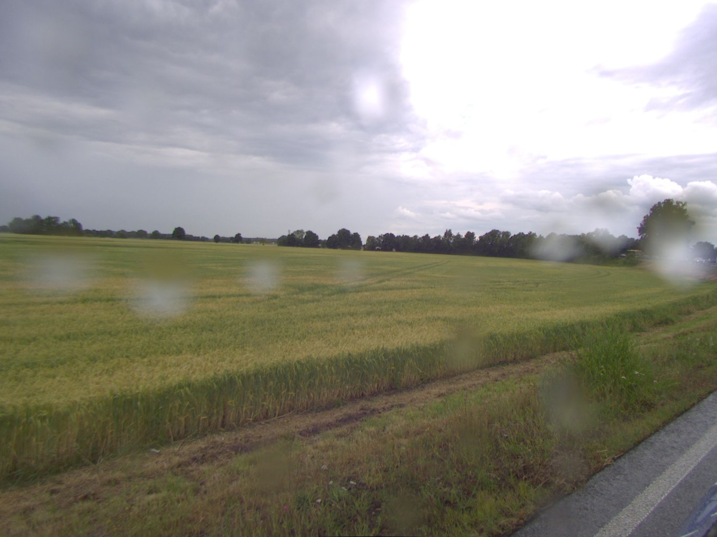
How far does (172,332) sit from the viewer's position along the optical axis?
1010 cm

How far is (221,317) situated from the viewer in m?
12.7

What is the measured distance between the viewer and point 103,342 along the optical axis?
880cm

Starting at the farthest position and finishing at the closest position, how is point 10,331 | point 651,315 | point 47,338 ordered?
point 651,315, point 10,331, point 47,338

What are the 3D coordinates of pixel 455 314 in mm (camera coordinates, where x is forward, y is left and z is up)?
(14144, -3121, -1423)

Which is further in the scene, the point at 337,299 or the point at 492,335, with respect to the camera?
the point at 337,299

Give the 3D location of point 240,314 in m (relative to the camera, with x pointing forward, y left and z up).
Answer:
(13.33, 3.49, -1.31)

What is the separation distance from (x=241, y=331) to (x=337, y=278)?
2218 cm

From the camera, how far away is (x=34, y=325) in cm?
1039

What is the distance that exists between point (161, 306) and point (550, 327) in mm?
11900

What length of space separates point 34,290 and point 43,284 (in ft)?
12.5

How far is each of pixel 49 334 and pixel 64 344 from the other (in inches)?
47.4

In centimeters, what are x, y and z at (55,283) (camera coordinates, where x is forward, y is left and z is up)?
(2133, 1418, -70)

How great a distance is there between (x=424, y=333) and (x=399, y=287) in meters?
15.1

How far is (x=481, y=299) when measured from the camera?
2016cm

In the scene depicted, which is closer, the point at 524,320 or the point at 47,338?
the point at 47,338

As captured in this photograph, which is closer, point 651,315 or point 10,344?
point 10,344

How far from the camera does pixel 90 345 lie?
8401 mm

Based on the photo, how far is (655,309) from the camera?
1678cm

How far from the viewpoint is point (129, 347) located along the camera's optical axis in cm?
838

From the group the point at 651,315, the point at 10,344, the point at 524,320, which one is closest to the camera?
the point at 10,344

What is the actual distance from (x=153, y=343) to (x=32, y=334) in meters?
2.72

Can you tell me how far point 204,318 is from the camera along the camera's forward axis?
39.0ft
